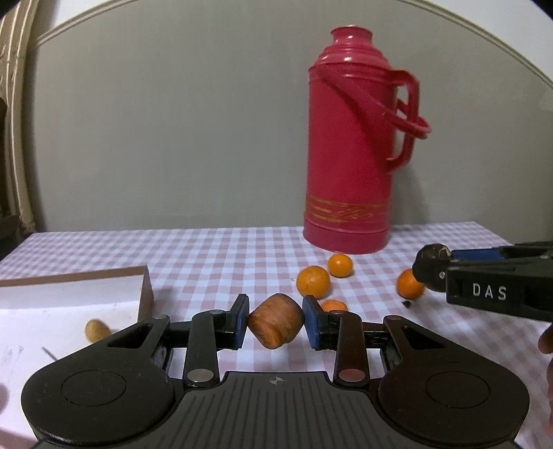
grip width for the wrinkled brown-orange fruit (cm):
2.9
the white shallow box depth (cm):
23.0
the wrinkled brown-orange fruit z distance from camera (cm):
12.6
